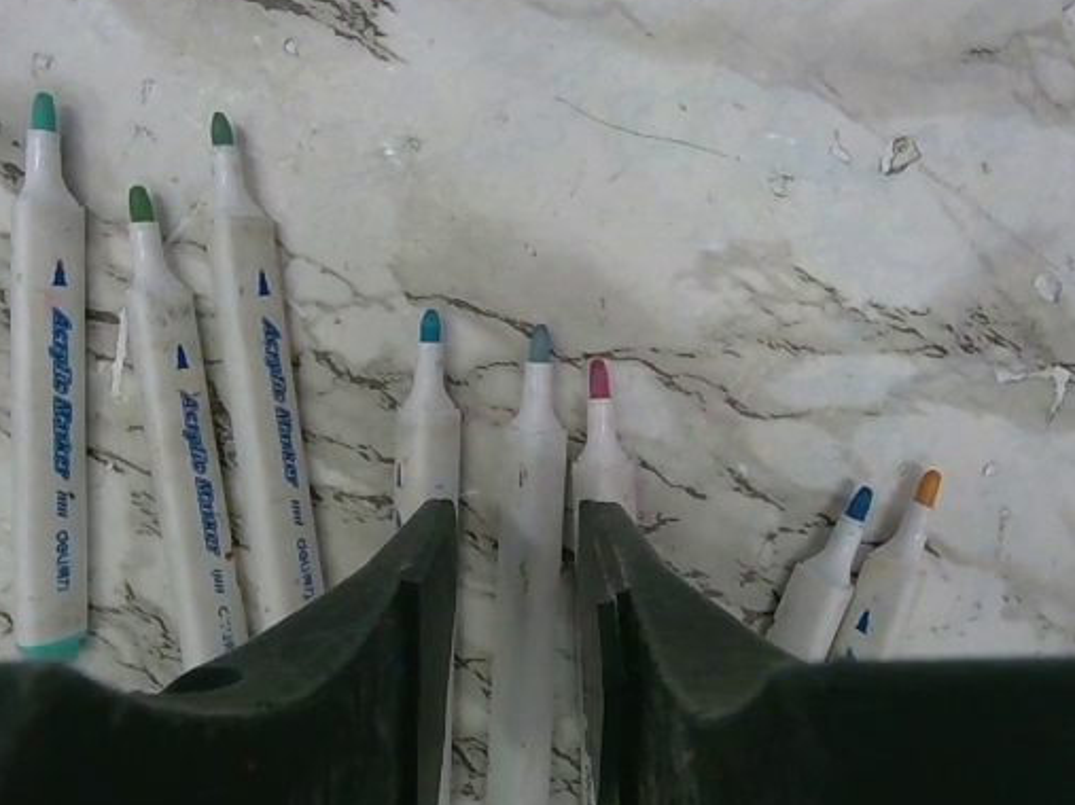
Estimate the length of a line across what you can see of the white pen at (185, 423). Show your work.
Actual span ~ 1.2 cm
Edge pixels: (147, 430), (210, 420)
Span in pixels = sqrt((210 - 147)**2 + (430 - 420)**2) = 64 px
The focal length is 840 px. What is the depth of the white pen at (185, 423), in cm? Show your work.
Distance = focal length * actual span / span in pixels = 840 * 1.2 / 64 = 15.8 cm
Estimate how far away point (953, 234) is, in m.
0.169
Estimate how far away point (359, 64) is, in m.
0.162
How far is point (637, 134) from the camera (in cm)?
16.5
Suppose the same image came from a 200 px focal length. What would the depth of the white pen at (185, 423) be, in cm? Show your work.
Distance = focal length * actual span / span in pixels = 200 * 1.2 / 64 = 3.8 cm
